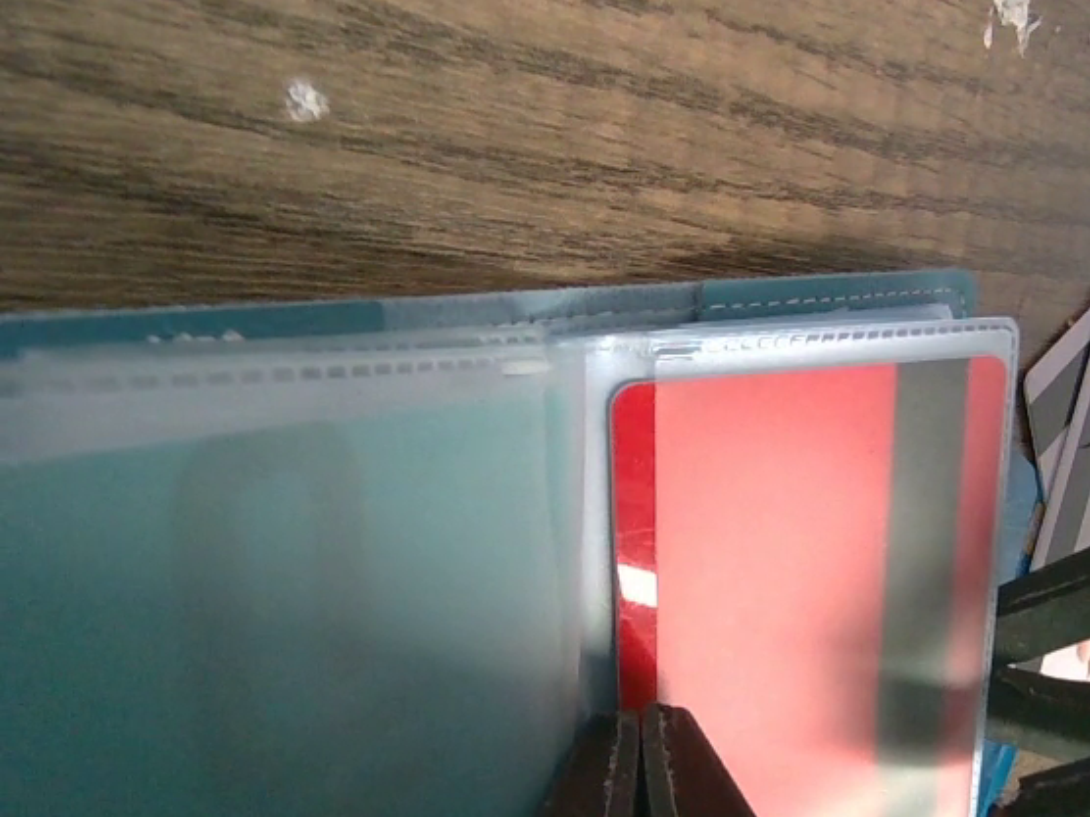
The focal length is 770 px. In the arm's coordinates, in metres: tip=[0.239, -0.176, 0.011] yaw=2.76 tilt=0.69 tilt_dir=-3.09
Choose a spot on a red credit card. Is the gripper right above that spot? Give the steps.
Red credit card: at (785, 586)
Spot straight below the gripper: (621, 742)
Offset right in the picture ≈ 0.015 m
Offset up in the picture ≈ 0.021 m
Picture right, in the arm's axes = (cos(yaw), sin(yaw)) = (cos(2.76), sin(2.76)) = (-0.928, 0.372)
Picture up, in the arm's axes = (-sin(yaw), cos(yaw)) = (-0.372, -0.928)
Move = offset right × picture right + offset up × picture up = 0.015 × (-0.928, 0.372) + 0.021 × (-0.372, -0.928) = (-0.022, -0.014) m
New position = tip + move = (0.239, -0.176) + (-0.022, -0.014) = (0.217, -0.190) m
Length of the move = √((-0.022)² + (-0.014)²) = 0.026 m
Lined up (within 0.02 m)? 0.026 ≥ 0.02, so no
